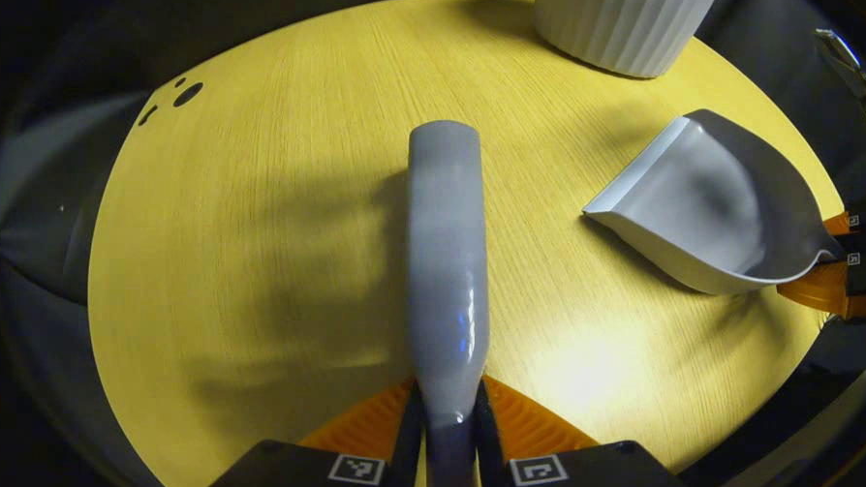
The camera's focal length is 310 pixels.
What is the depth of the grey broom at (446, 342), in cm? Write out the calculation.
Actual size: about 2.7 cm
Edges: (410, 343), (488, 342)
Apparent size = sqrt((488 - 410)^2 + (343 - 342)^2) = 78 px
Depth = focal length * actual size / apparent size = 310 * 2.7 / 78 = 10.7 cm
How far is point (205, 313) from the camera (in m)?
0.151
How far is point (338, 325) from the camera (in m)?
0.150
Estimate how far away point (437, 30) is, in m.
0.233
